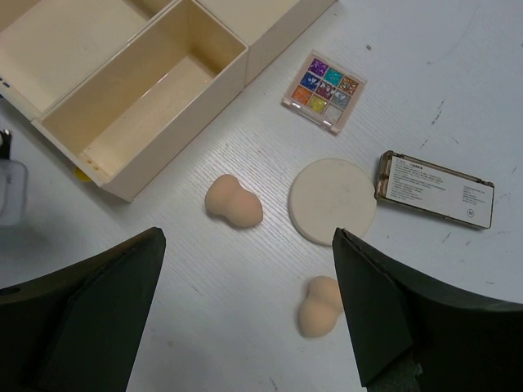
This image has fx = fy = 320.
> If the pale wooden three-compartment tray at pixel <120, 79> were slid straight up to the top edge of the photo, would it still be in the left half?
yes
> Pulling the pale wooden three-compartment tray at pixel <120, 79> toward the side edge of the photo it's farthest from: left or right?
right
